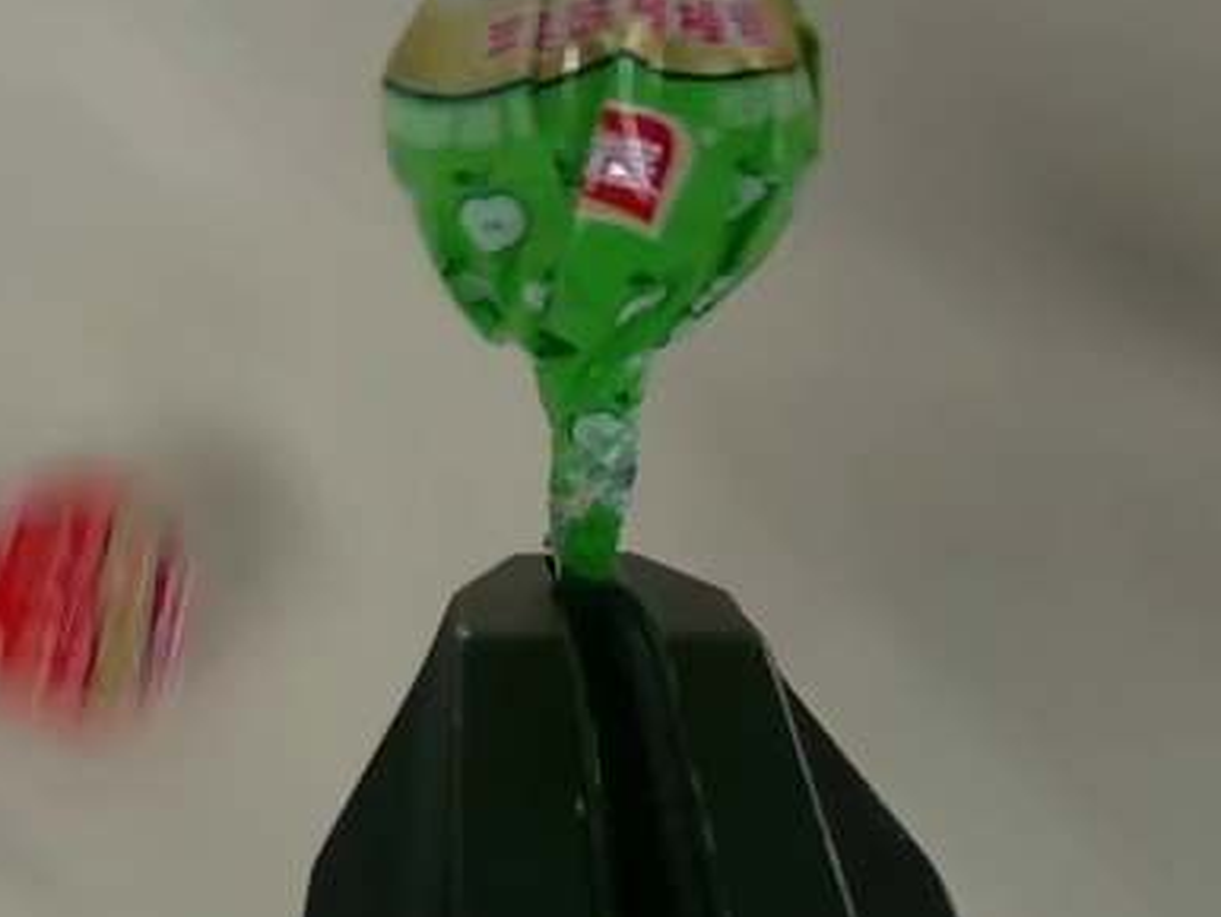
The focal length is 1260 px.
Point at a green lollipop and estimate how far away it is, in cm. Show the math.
Position in the image: (604, 109)
Edge pixels: (382, 114), (727, 297)
Span in pixels = sqrt((727 - 382)^2 + (297 - 114)^2) = 391 px
Real span ≈ 2.9 cm
Distance = focal length * real span / span in pixels = 1260 * 2.9 / 391 = 9.3 cm
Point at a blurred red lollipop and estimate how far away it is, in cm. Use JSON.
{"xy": [71, 598], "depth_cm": 17.6}
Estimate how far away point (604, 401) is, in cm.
9.0
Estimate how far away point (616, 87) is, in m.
0.086
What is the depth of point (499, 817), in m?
0.063
